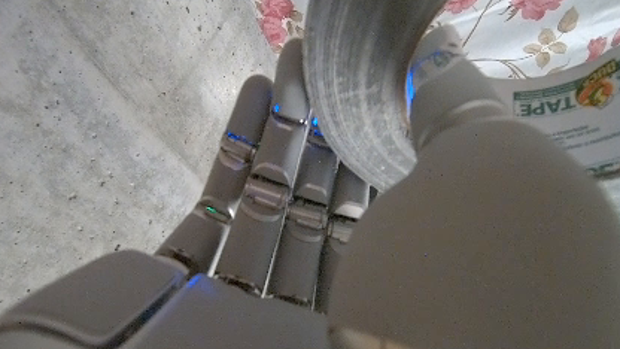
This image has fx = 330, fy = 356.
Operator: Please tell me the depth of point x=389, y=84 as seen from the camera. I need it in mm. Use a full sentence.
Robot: Looking through the camera, point x=389, y=84 is about 94 mm away.
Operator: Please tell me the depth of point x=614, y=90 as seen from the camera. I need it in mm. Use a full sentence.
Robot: Looking through the camera, point x=614, y=90 is about 108 mm away.
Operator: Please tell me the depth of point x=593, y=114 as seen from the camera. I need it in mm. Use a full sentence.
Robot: Looking through the camera, point x=593, y=114 is about 111 mm away.
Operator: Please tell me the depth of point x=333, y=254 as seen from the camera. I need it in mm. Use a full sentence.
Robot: Looking through the camera, point x=333, y=254 is about 127 mm away.
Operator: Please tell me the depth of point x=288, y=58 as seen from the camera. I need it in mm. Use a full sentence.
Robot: Looking through the camera, point x=288, y=58 is about 130 mm away.
